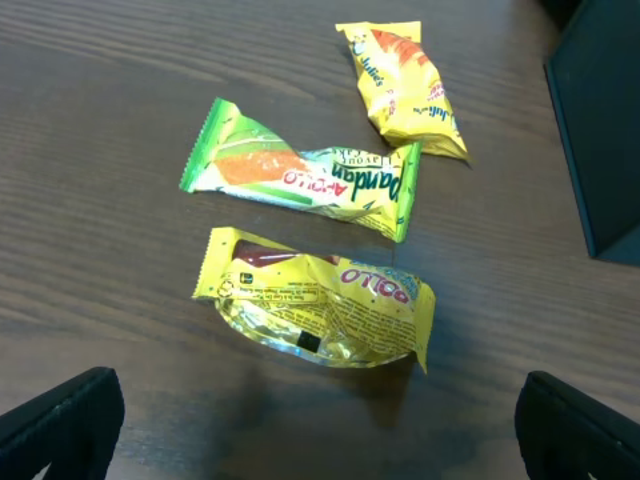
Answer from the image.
The green-and-orange packet seen at (347, 184): still ahead of the fingertips after they advance 20 centimetres in the direction they face?
[A] Yes
[B] No
B
which way in the cam pic up or down so the jaws face the crinkled yellow snack packet seen at (410, 111)
[A] down
[B] up
B
The crinkled yellow snack packet seen at (410, 111), left of the hand or right of it?
[A] left
[B] right
B
how far ahead of the gripper tips is the crinkled yellow snack packet seen at (410, 111) along its axis
[A] 12.3 centimetres
[B] 29.7 centimetres
[C] 19.2 centimetres
[D] 46.2 centimetres
C
